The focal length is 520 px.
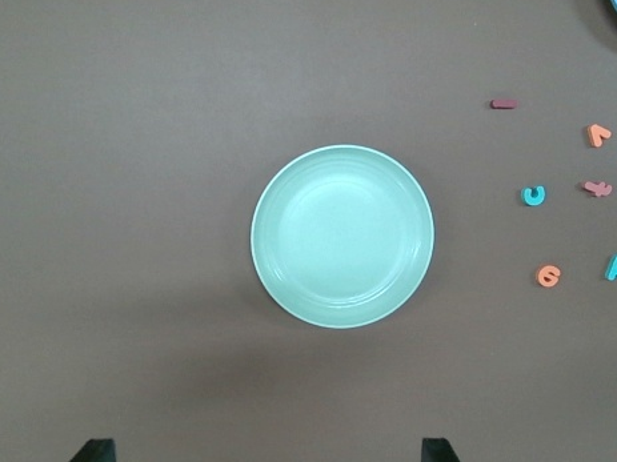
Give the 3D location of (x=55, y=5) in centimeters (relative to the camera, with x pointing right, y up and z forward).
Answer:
(-25.6, 22.7, 52.6)

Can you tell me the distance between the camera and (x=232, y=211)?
56.4 centimetres

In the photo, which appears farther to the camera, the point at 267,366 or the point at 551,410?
the point at 551,410

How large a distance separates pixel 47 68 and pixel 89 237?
0.584ft

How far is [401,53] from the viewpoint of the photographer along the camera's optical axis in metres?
0.564

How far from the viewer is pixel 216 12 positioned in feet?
1.777

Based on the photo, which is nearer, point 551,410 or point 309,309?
point 309,309

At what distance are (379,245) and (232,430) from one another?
274 mm

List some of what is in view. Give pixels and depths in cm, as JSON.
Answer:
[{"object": "green plate", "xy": [343, 236], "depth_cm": 57.4}]

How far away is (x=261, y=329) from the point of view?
581 mm

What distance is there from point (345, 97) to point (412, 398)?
356 millimetres

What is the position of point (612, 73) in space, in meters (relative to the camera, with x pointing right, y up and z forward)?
(0.341, 0.176, 0.589)

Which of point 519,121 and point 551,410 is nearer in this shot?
point 519,121

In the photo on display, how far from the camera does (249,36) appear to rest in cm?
54.7

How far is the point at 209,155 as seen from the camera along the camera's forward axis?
55.6 centimetres

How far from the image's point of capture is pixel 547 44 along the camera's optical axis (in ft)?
1.897

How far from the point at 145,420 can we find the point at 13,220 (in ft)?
0.864

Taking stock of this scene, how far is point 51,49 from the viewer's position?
0.529 meters
